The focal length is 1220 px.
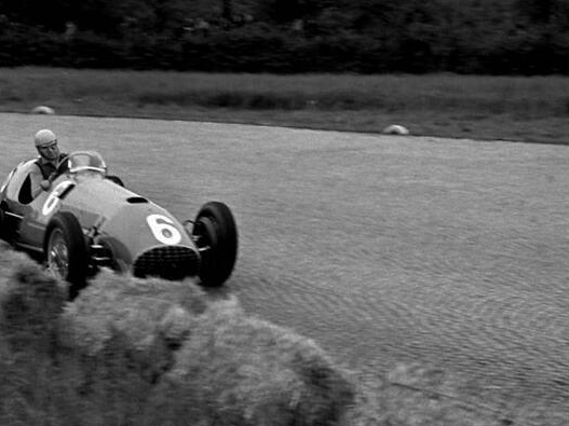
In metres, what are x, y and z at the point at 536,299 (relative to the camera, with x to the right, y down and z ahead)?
(1.84, 0.63, 8.87)

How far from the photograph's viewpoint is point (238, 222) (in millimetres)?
12635

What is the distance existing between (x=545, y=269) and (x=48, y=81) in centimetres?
3029

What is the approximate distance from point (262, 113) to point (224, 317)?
23.8 meters

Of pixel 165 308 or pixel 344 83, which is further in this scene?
pixel 344 83

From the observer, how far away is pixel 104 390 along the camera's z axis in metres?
5.64

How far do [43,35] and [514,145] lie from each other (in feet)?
101

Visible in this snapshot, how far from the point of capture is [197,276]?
352 inches

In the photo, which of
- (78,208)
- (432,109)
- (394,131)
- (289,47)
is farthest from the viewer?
(289,47)

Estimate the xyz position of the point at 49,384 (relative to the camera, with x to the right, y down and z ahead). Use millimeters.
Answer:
(-1101, 804, 5783)

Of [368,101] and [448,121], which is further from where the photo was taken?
[368,101]

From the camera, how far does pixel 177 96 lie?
115 feet

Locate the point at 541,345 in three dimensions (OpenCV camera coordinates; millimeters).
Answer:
(1604, 829, 7555)

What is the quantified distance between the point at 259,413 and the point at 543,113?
24.7 m

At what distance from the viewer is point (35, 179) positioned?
33.2 feet

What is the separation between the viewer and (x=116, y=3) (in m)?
61.6

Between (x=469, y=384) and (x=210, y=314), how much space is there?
1.47 metres

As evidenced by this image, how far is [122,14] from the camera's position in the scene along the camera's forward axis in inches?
2426

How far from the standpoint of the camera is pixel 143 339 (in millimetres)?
6571

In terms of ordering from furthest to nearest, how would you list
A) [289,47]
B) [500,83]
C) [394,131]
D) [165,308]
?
[289,47]
[500,83]
[394,131]
[165,308]

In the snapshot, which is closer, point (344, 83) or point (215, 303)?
point (215, 303)

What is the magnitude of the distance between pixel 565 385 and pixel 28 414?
9.75ft

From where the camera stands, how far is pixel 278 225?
490 inches
